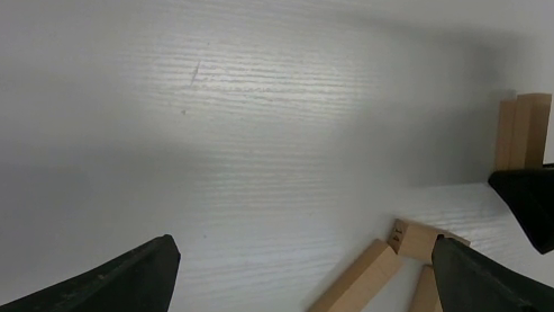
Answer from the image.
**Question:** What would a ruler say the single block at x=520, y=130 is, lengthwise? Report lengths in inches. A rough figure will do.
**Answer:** I make the single block at x=520, y=130 about 2 in.

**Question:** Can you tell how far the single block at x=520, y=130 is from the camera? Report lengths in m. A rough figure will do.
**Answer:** That's 0.34 m.

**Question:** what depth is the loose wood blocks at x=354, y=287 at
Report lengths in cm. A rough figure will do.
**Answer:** About 31 cm.

